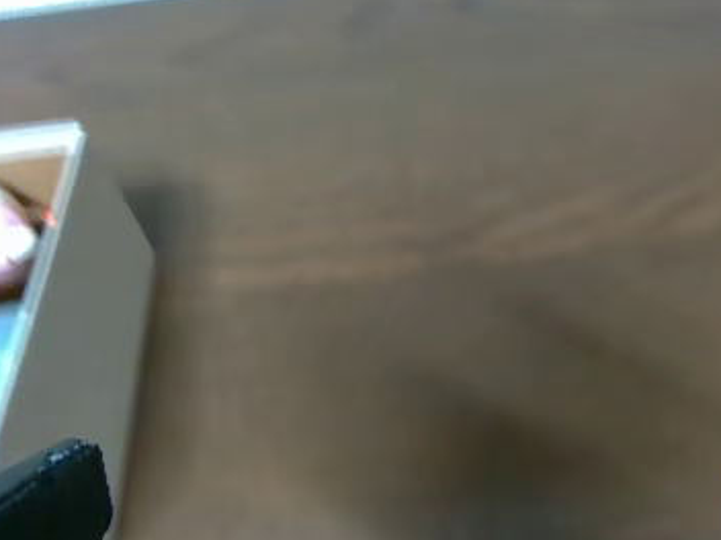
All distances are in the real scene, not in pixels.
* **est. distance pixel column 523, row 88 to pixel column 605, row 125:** 66 mm
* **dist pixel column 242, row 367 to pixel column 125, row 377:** 57 mm
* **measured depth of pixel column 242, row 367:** 353 mm
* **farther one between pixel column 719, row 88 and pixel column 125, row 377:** Pixel column 719, row 88
